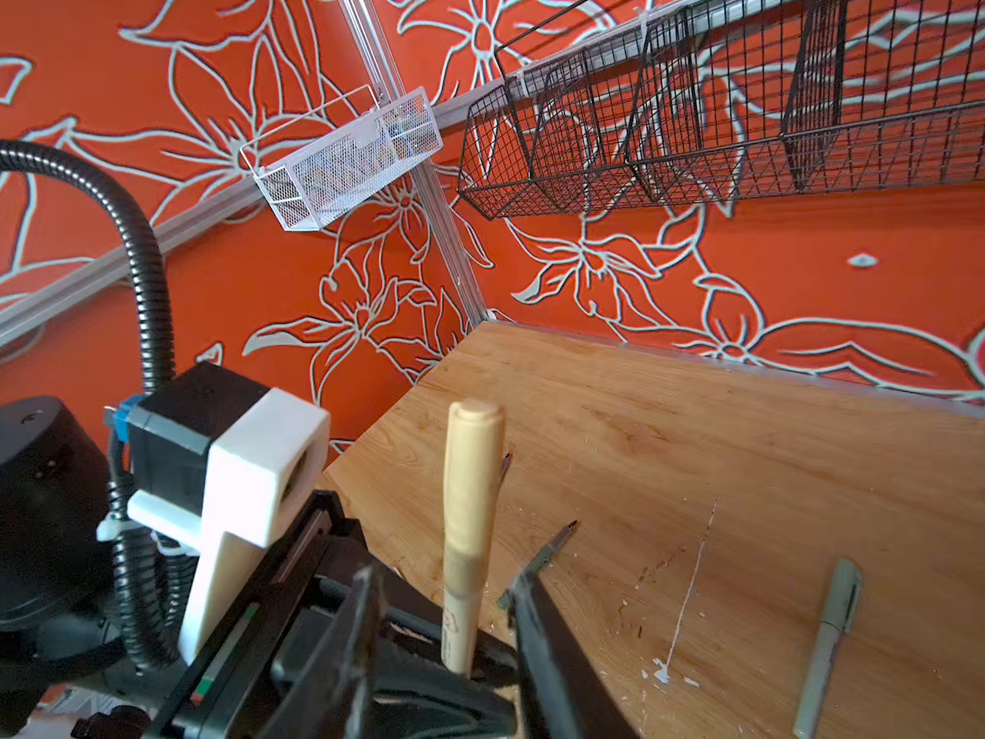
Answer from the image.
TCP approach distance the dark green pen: 262 millimeters
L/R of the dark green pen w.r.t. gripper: right
